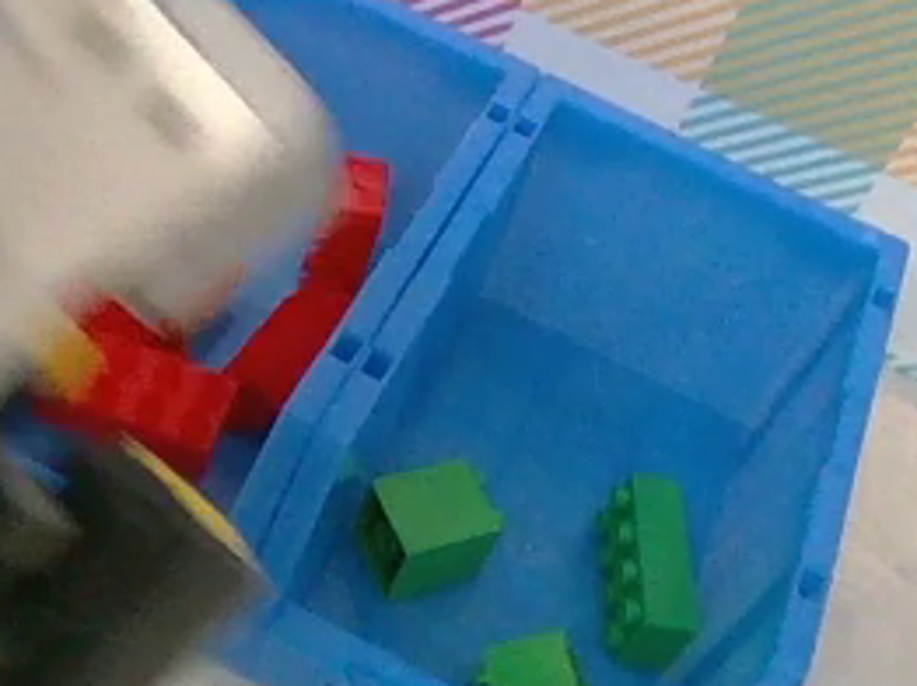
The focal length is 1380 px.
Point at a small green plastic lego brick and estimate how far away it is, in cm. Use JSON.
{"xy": [432, 526], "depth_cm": 47.4}
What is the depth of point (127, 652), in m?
0.231
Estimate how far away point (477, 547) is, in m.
0.482
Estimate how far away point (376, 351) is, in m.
0.417
